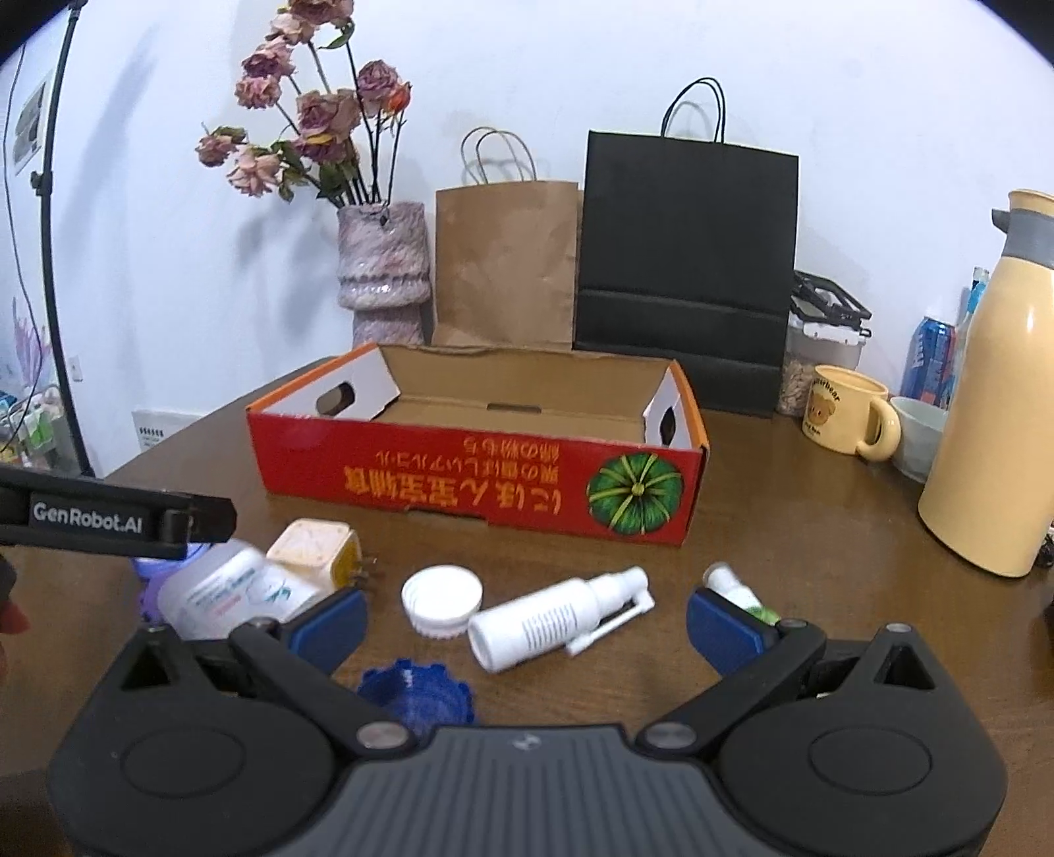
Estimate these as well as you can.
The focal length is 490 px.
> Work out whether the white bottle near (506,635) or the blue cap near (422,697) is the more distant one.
Looks like the white bottle.
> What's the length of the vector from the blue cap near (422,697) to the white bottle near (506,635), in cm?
approx 4.8 cm
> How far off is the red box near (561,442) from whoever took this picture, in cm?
Depth: 28.7 cm.
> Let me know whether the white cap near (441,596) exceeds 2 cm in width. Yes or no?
yes
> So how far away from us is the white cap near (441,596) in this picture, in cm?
24.0 cm.
